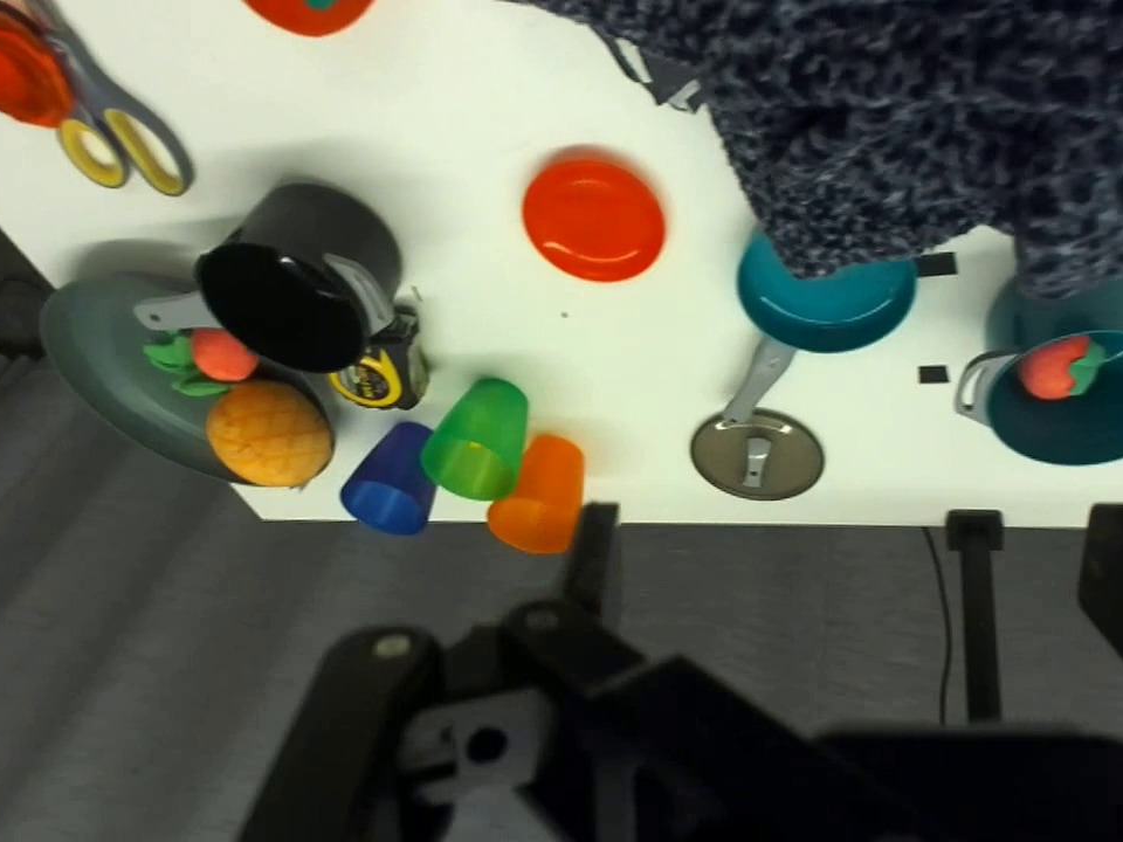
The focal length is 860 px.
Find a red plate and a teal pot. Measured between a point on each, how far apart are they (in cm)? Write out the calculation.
Red plate: at (592, 216), depth ~ 56.5 cm
Teal pot: at (1086, 409), depth ~ 55.5 cm
Offset across the image ~ 34.4 cm
Depth offset = 56.5 - 55.5 = 1.0 cm
Straight-line distance = sqrt(offset across the image**2 + depth offset**2) = sqrt(34.4**2 + 1.0**2) = 34.4 cm
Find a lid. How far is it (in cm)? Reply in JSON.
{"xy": [756, 456], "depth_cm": 72.5}
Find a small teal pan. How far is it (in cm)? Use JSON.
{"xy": [835, 309], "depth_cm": 58.3}
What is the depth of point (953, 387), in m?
0.63
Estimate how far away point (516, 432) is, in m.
0.69
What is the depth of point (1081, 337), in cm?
52.4
